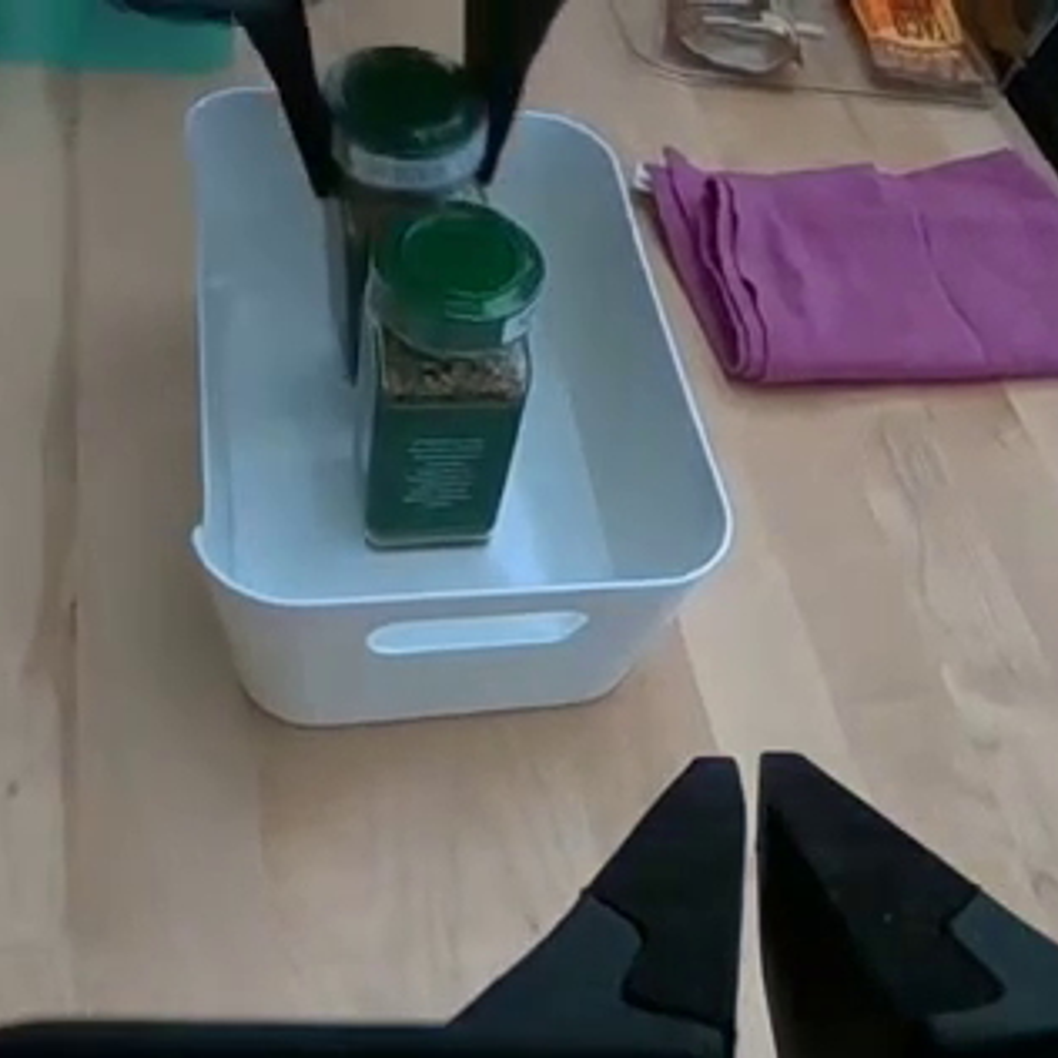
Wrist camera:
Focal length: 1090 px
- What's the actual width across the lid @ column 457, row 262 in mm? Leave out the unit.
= 43
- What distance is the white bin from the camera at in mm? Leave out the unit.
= 289
